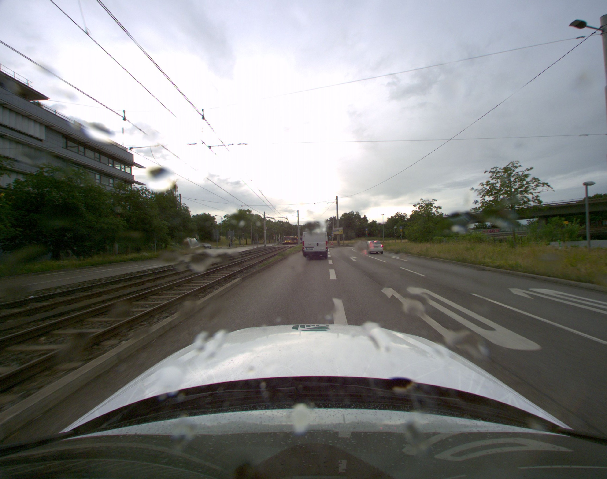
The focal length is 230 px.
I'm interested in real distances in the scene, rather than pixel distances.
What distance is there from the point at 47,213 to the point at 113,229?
15.2 feet

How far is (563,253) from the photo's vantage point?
10797 millimetres

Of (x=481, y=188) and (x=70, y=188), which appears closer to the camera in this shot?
(x=481, y=188)

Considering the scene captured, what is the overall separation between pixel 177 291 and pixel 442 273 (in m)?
10.5

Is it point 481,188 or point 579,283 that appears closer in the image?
point 579,283

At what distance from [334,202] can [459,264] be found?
42510 mm

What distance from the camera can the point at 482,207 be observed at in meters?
15.7

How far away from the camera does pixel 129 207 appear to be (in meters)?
30.2

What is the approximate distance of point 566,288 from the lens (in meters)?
6.61

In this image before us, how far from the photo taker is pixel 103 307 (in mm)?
5606

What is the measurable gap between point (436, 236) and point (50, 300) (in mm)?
39523

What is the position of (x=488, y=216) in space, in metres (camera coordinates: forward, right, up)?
(16.13, 12.87, 1.54)

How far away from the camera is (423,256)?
59.8 feet

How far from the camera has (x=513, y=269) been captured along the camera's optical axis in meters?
9.64

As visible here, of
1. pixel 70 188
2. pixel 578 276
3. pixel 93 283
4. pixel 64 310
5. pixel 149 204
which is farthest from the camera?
pixel 149 204

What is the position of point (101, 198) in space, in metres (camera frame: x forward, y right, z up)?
(24.76, -22.44, 4.27)

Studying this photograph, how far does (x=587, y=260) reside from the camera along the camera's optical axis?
904 cm

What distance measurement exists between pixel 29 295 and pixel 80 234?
18.4 m

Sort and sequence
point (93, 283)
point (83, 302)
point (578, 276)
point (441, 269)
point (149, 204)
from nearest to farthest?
point (83, 302), point (578, 276), point (93, 283), point (441, 269), point (149, 204)

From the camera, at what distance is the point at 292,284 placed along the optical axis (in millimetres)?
7806

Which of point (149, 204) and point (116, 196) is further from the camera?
point (149, 204)

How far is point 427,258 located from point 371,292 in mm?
12826

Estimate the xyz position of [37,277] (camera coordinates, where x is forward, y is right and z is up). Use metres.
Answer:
(13.68, -16.27, -2.35)
